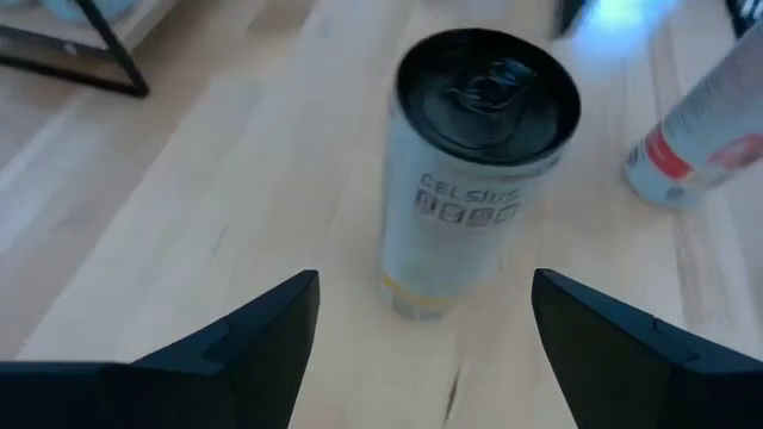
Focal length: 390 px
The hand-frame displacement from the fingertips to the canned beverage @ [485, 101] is 0.020 m right, 0.049 m up and 0.023 m forward.
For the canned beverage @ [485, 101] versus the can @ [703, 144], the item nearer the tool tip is the canned beverage.
